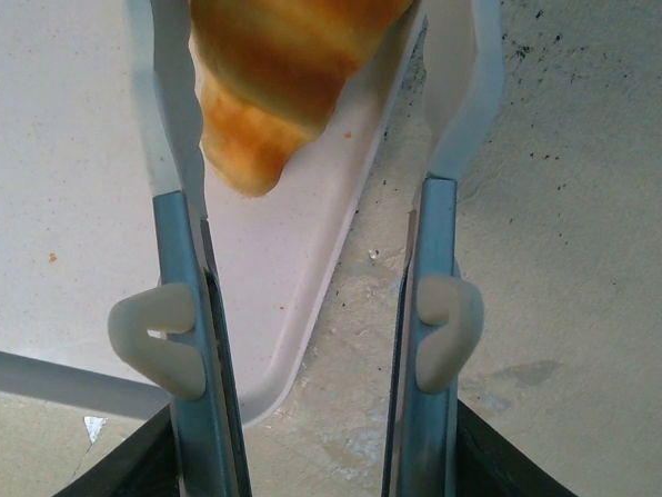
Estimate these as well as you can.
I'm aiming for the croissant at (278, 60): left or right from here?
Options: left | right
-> left
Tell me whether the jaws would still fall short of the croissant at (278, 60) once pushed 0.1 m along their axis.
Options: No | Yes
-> No
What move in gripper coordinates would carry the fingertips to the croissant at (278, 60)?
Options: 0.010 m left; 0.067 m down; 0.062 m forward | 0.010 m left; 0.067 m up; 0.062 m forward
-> 0.010 m left; 0.067 m up; 0.062 m forward
